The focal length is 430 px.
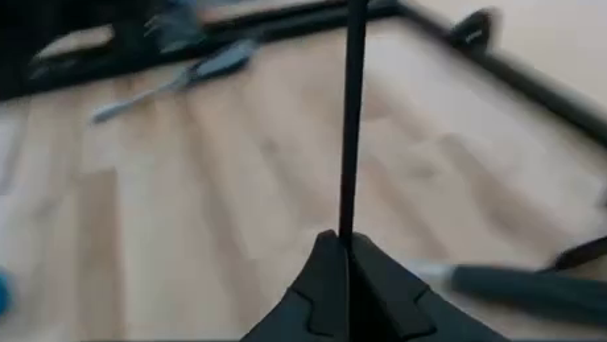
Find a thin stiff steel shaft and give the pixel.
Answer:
[351, 87]

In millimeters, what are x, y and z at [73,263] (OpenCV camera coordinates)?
(-172, 69, 317)

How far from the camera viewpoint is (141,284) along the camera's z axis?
29.8 cm

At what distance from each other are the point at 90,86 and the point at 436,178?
436mm

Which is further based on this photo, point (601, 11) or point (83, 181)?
point (601, 11)

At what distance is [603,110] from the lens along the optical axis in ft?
1.416

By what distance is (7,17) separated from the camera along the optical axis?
0.632 ft

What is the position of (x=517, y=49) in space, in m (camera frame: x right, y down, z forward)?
(0.279, -0.158, 0.554)

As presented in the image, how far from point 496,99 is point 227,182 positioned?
29.8cm

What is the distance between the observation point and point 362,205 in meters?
0.345

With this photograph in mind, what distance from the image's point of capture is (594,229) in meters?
0.309

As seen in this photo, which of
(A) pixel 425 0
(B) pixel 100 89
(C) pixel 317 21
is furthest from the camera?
(A) pixel 425 0

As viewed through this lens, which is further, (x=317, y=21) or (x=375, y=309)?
(x=317, y=21)

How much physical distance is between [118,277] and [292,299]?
0.896 ft

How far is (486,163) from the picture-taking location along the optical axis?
1.233ft

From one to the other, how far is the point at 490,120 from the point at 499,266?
0.204m

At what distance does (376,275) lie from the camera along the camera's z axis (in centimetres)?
7.9

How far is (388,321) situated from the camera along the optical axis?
0.065 m
